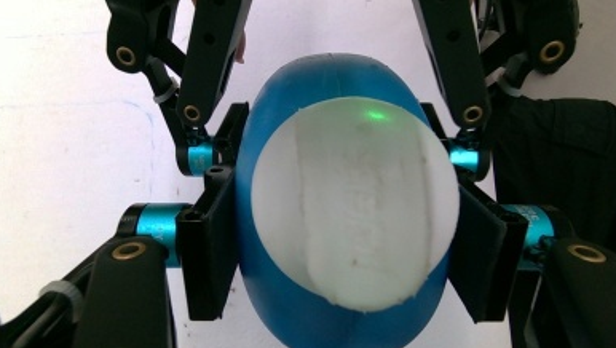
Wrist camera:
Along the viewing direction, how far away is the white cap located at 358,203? 6.4 centimeters
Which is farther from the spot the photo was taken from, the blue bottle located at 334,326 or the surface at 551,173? the surface at 551,173
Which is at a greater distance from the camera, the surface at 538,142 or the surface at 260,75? the surface at 538,142
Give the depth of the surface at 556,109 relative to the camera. 41.6 centimeters
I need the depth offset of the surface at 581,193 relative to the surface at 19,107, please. 5.6 centimeters
